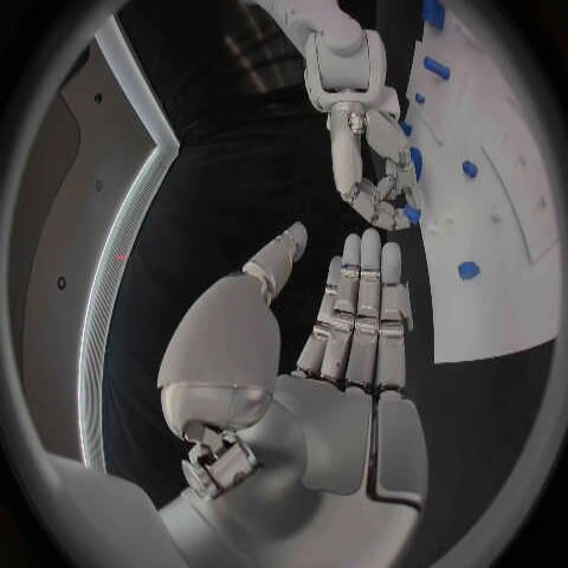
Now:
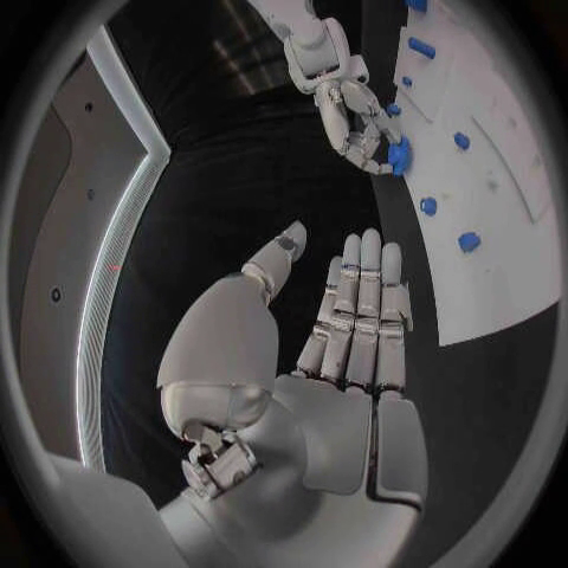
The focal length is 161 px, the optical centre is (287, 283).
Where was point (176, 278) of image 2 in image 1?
[182, 273]
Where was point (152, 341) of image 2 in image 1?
[155, 333]
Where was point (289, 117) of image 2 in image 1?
[299, 118]
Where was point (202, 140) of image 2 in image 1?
[212, 135]
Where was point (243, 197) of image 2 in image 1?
[250, 196]
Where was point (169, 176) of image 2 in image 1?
[178, 170]
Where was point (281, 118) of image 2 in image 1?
[291, 118]
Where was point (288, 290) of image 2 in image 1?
[291, 292]
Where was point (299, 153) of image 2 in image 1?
[308, 155]
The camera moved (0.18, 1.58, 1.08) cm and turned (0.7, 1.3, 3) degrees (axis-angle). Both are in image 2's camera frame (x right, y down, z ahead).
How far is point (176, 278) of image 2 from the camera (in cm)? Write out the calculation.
Same point in image 1: (182, 273)
Lens distortion: too large to triangulate
Depth ~ 74.7 cm
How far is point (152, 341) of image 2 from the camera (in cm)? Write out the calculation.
Same point in image 1: (155, 333)
Lens distortion: too large to triangulate
Depth ~ 65.7 cm
